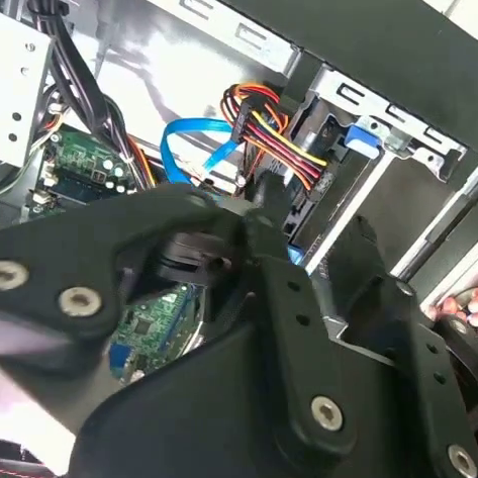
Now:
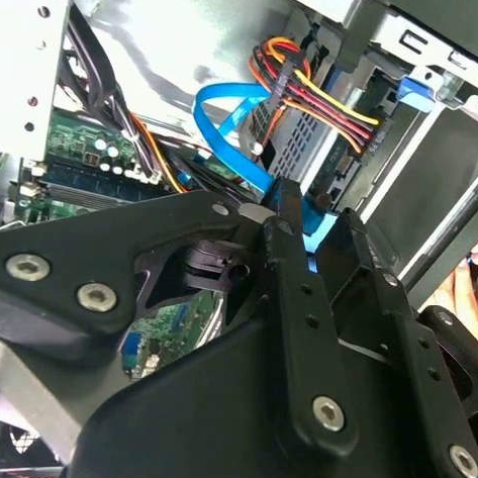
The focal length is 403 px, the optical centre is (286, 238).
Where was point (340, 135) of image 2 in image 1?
[294, 174]
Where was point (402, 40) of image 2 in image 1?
[339, 92]
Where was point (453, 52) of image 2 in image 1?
[390, 105]
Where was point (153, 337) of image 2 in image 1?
[142, 352]
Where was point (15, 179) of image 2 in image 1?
[33, 187]
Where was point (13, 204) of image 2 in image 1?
[28, 210]
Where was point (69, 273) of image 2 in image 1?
on the gripper
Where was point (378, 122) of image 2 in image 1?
[326, 164]
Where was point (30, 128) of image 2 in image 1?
[13, 139]
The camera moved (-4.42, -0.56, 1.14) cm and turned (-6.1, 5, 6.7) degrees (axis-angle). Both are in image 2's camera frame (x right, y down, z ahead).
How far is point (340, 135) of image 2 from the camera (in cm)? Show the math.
Same point in image 1: (294, 174)
Lens distortion: small
With the camera's turn undone = (294, 174) rotated by (6.1, -5, -6.7) degrees = (248, 130)
Shift in x = 248 − 340 = -92 px
Pixels from centre = 248 − 286 = -38 px
Depth = (focal length × move right − pixels from centre × move ahead) / shift = (403 × (-4.42) − (-38) × 1.14) / (-92) = (-1781.26 − (-43.32)) / (-92) = -1737.94 / (-92) = 18.9 cm
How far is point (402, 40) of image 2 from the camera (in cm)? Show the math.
Same point in image 1: (339, 92)
Lens distortion: small
With the camera's turn undone = (339, 92) rotated by (6.1, -5, -6.7) degrees = (285, 39)
Shift in x = 285 − 402 = -117 px
Pixels from centre = 285 − 286 = -1 px
Depth = (focal length × move right − pixels from centre × move ahead) / shift = (403 × (-4.42) − (-1) × 1.14) / (-117) = (-1781.26 − (-1.14)) / (-117) = -1780.12 / (-117) = 15.2 cm
